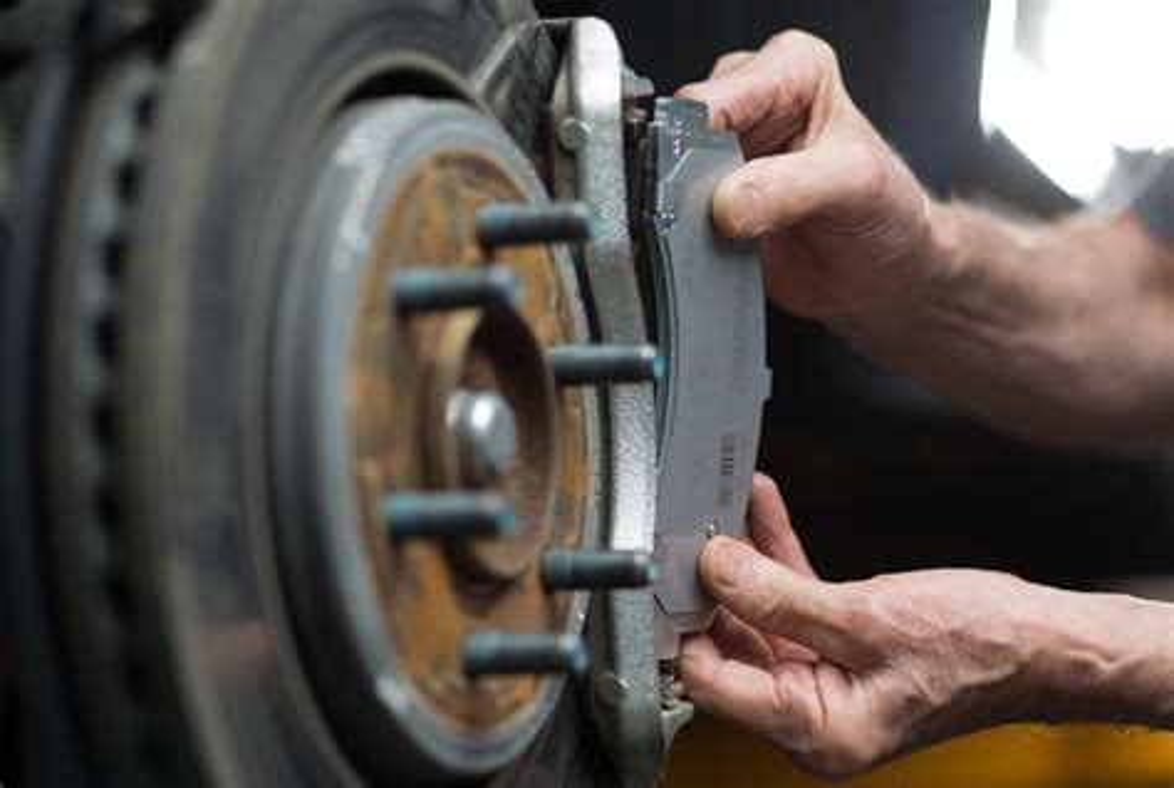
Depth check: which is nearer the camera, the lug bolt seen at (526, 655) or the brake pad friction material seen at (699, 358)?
lug bolt
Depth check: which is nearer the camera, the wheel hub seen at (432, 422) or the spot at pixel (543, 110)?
wheel hub seen at (432, 422)
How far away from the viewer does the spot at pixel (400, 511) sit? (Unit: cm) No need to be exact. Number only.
66
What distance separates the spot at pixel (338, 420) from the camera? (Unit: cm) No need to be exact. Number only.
65
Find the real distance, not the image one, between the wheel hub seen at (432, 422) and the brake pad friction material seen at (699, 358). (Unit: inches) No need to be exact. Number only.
10
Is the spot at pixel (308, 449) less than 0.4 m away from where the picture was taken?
No.
